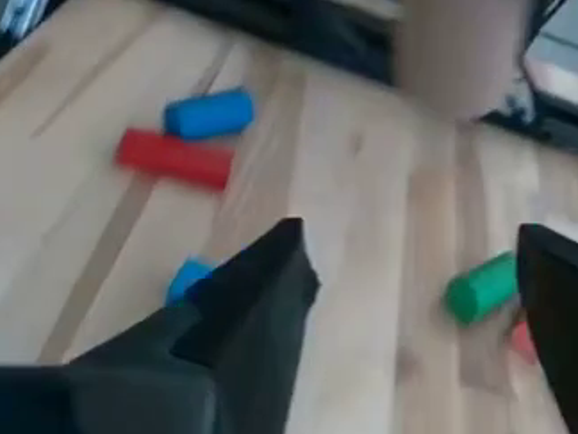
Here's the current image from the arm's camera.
Quick one: in the image, is the green cylinder located at (484, 286) down or up from the blue cylinder located at (214, 115)?
[1] up
[2] down
2

Which side of the image would the blue cylinder located at (214, 115) move toward on its way to the green cylinder located at (484, 286), the left or the right?
[1] right
[2] left
1

Would the fingertips undershoot the level of the green cylinder located at (484, 286) were the gripper moved 51 cm forward along its axis?
[1] No
[2] Yes
1

Say the robot moves its gripper 10 cm forward in the direction it's pointing. Would the fingertips end up past where they'd be level with the blue cylinder located at (214, 115)?
[1] Yes
[2] No
2

